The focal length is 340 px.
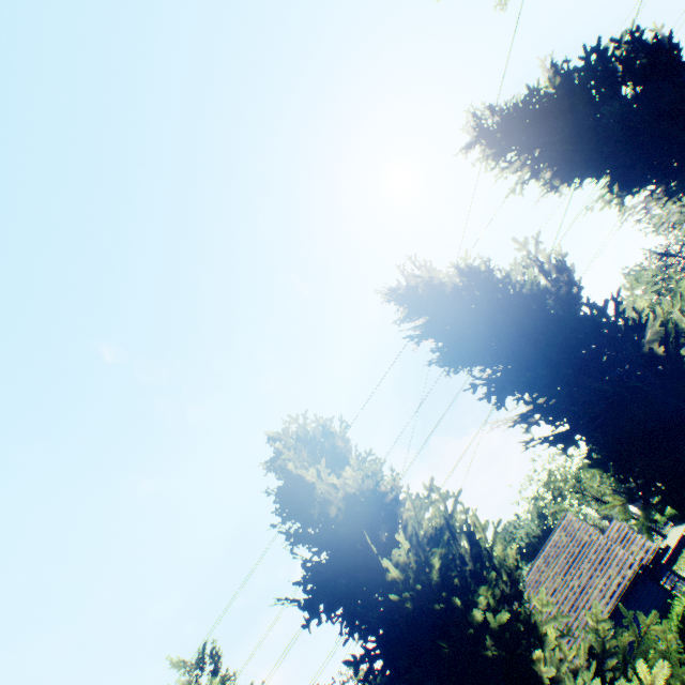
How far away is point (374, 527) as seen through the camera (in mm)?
7090

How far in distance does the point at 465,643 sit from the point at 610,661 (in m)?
2.04

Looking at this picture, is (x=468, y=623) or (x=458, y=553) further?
(x=458, y=553)

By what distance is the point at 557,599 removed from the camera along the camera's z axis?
71.4ft

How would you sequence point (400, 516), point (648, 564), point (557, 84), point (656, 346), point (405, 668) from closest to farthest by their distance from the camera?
point (405, 668) → point (656, 346) → point (400, 516) → point (557, 84) → point (648, 564)

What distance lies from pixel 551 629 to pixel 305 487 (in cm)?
467

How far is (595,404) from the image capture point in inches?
225

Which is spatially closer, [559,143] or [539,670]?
[539,670]

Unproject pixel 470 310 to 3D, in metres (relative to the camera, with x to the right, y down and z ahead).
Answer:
(2.72, -0.67, 7.29)

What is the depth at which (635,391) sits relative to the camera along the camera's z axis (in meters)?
5.41

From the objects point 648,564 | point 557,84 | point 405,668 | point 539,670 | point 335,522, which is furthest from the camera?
point 648,564

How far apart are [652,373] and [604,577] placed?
71.4ft

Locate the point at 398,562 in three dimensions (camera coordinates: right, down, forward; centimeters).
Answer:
(99, 389, 606)

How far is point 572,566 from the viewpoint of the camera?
22234 millimetres

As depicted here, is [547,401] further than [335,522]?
No

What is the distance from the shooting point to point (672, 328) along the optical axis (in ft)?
18.4

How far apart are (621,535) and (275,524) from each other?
2377 cm

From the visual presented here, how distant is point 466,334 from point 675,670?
17.9ft

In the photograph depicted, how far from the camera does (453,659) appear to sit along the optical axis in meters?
5.16

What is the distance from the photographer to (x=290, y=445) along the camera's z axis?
9.75 m

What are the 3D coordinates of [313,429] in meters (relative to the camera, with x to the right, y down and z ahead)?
(-0.73, 2.17, 8.52)

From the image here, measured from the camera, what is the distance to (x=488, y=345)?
24.2ft

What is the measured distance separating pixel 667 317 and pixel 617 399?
1.56 meters
